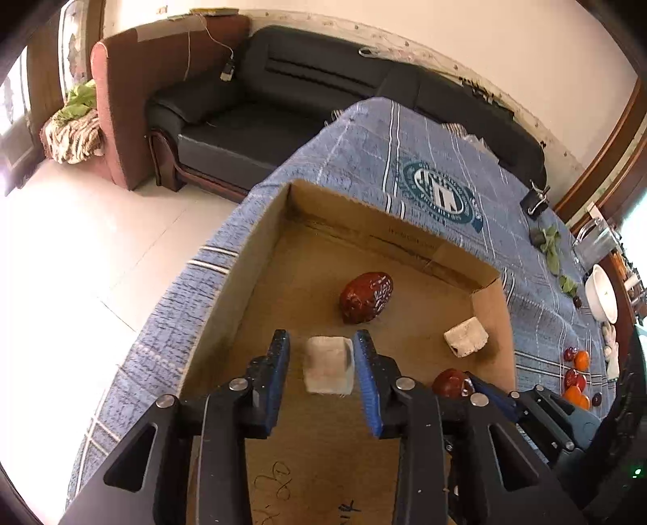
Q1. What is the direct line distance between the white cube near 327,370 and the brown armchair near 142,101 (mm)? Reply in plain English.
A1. The 3D distance between the white cube near 327,370 and the brown armchair near 142,101 comes to 1353 millimetres.

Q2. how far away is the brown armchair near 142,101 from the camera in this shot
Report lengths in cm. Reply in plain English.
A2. In this image, the depth of the brown armchair near 142,101 is roughly 73.0 centimetres.

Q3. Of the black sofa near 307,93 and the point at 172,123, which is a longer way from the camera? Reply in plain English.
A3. Of the black sofa near 307,93 and the point at 172,123, the one with the larger depth is the black sofa near 307,93.

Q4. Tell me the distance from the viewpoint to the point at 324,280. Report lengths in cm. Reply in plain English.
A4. The distance from the camera to the point at 324,280 is 17.1 centimetres.

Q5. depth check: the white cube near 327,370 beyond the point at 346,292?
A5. no

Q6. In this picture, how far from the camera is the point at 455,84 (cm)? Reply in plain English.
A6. The camera sees the point at 455,84 at a depth of 86.1 centimetres.

